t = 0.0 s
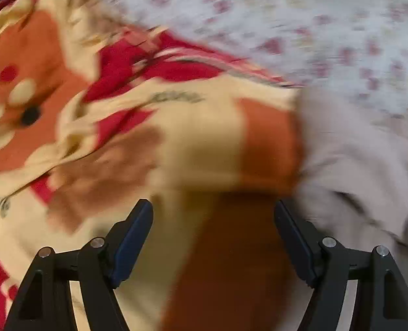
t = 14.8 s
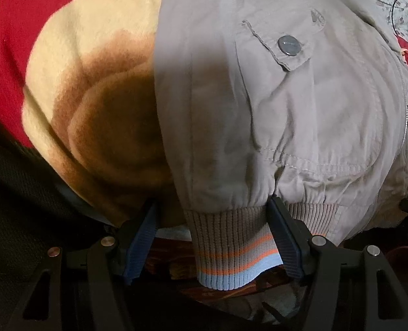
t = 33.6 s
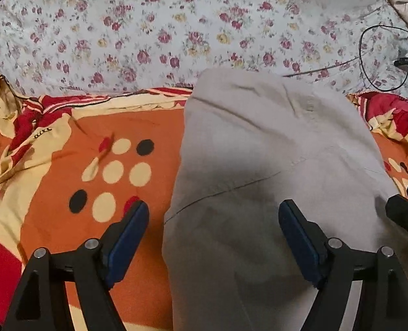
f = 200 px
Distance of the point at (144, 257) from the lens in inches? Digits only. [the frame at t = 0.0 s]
4.4

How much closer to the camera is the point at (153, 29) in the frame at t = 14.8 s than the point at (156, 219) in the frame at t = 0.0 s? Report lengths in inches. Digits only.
1.3

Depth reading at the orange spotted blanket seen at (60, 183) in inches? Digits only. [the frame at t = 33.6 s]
8.5

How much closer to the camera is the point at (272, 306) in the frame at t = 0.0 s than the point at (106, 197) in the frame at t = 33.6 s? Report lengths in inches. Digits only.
4.2

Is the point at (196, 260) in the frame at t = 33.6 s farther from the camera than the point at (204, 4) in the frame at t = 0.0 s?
no

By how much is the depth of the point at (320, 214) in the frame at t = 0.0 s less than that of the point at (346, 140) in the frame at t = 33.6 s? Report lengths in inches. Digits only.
1.3

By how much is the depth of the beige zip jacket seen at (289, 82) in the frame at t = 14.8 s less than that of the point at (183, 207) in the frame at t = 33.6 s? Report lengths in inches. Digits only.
1.5

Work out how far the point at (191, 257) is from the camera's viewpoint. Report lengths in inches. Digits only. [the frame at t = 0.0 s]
4.6

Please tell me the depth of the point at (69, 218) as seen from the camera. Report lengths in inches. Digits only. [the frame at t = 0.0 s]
4.8

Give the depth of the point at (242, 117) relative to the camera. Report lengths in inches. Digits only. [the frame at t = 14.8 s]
3.6

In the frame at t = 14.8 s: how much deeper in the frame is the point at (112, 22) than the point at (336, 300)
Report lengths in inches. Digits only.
1.7

